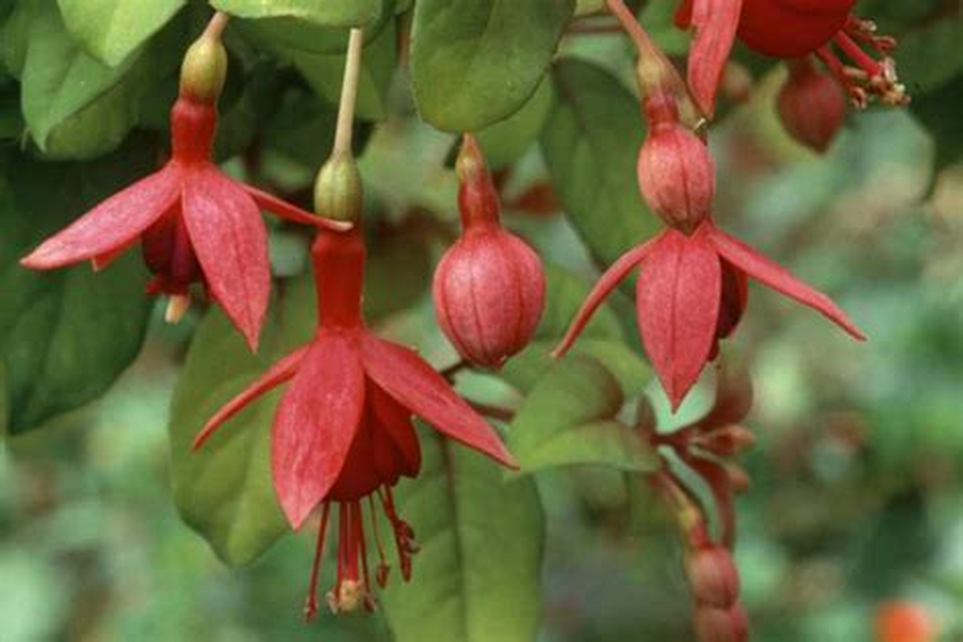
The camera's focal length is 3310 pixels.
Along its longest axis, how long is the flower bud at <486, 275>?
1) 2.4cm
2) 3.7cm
1

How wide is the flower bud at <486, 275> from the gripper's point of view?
1.1cm

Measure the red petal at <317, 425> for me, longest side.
2.0cm

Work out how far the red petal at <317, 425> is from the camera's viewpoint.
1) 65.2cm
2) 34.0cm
2

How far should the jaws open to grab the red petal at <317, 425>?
0.8cm

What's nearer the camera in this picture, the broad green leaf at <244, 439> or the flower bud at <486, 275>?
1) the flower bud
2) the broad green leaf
1

